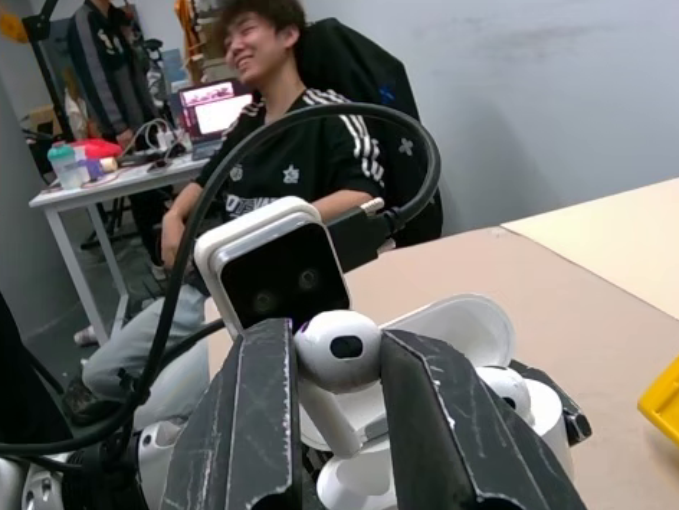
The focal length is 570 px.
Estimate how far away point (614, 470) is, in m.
0.326
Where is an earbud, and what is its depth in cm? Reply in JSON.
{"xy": [337, 346], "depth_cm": 10.1}
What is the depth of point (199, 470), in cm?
6.3
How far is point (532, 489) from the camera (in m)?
0.062
